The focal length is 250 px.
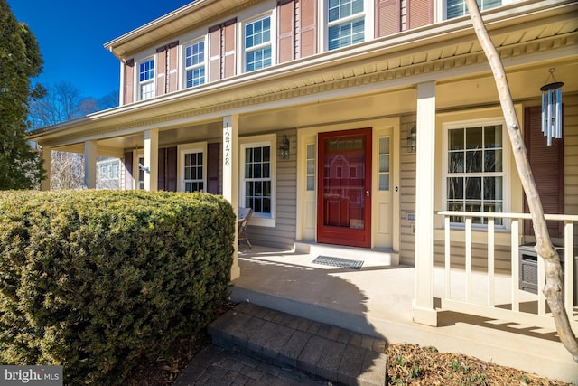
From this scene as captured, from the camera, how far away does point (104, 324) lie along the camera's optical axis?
1670 mm

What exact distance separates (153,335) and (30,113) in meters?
6.12

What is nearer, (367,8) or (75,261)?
(75,261)

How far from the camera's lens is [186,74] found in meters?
5.91

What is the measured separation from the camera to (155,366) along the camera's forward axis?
2.05 m

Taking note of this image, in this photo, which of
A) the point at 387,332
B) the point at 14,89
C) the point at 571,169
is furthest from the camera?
the point at 14,89

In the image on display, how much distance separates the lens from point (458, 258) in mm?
3613

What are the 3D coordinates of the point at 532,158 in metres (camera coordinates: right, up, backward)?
(3.11, 0.44, -3.16)

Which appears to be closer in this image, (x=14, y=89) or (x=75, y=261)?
(x=75, y=261)

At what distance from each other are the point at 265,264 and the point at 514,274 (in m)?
2.93

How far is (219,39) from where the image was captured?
538cm

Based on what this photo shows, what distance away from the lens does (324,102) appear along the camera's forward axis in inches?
132

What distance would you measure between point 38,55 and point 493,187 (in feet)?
34.0

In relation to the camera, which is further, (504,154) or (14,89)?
(14,89)

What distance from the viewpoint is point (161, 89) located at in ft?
20.2

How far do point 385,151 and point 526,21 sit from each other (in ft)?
7.75

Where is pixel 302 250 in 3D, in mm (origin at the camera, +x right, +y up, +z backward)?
(262, -1082, -4629)

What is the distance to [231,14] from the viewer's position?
5.21 meters

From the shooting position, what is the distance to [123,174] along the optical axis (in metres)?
7.78

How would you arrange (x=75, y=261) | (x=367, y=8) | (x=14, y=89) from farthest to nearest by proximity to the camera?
(x=14, y=89) → (x=367, y=8) → (x=75, y=261)

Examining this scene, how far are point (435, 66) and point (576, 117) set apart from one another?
2246mm

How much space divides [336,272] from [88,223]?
289 centimetres

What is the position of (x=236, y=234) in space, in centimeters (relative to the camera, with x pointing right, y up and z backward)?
(-75, -59, -350)
